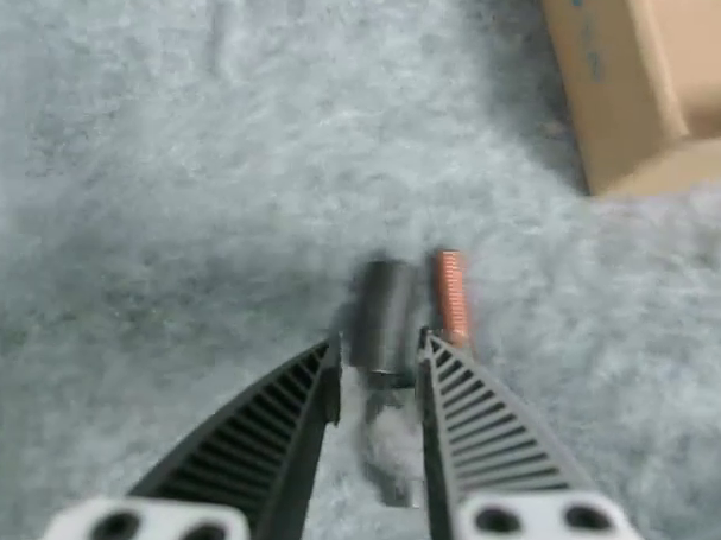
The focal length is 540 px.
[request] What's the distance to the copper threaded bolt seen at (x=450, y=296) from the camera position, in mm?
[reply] From where the picture was taken, the copper threaded bolt seen at (x=450, y=296) is about 171 millimetres away.
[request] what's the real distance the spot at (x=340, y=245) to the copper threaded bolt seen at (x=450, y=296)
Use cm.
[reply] A string stretched from the spot at (x=340, y=245) to the copper threaded bolt seen at (x=450, y=296) would measure 4.2 centimetres.
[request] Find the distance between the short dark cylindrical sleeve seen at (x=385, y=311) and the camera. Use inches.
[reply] Measured from the camera, the short dark cylindrical sleeve seen at (x=385, y=311) is 6.5 inches away.
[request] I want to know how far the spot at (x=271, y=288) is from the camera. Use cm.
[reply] The z-distance from the camera to the spot at (x=271, y=288) is 18.3 centimetres.
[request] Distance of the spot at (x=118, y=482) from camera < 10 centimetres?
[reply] no
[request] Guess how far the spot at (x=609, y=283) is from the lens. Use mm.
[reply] The spot at (x=609, y=283) appears at a camera distance of 174 millimetres.
